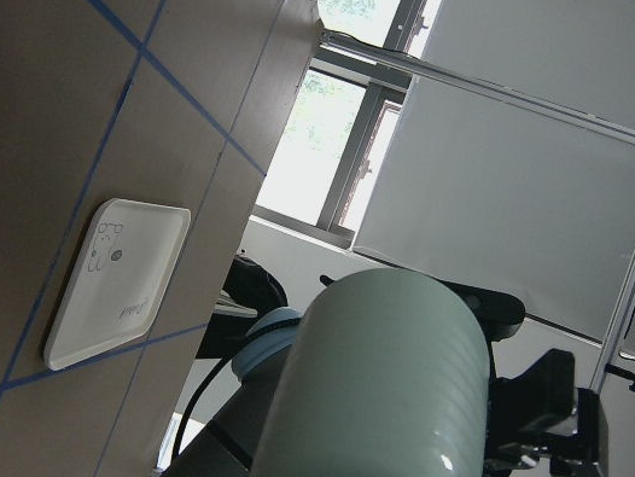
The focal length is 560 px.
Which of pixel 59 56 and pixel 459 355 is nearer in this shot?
pixel 459 355

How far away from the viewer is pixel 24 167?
503 mm

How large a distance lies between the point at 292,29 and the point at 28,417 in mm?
837

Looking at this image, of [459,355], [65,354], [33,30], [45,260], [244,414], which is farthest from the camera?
[65,354]

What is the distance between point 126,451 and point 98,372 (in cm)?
36.5

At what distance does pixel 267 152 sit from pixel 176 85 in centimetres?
58.7

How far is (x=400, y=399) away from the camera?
0.170 meters

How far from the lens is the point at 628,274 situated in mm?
1317

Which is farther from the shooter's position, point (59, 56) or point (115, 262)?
point (115, 262)

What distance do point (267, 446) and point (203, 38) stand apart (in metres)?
0.685

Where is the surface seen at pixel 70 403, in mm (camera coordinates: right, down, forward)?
(-347, 233, 794)

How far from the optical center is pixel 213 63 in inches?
32.18

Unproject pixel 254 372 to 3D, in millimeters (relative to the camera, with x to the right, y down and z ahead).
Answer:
(-49, 103, 436)

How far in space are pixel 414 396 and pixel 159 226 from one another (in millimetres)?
731

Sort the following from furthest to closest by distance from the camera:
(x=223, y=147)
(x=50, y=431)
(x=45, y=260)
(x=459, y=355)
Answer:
(x=223, y=147) → (x=50, y=431) → (x=45, y=260) → (x=459, y=355)

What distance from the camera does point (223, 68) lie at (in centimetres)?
86.4

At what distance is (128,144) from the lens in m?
0.670

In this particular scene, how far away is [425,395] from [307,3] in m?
1.127

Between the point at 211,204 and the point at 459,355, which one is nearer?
the point at 459,355

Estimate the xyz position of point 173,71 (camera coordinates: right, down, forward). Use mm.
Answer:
(-184, -212, 707)

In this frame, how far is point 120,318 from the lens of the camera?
2.764ft

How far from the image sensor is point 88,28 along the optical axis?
0.514 m

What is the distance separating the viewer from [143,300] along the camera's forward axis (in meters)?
0.901
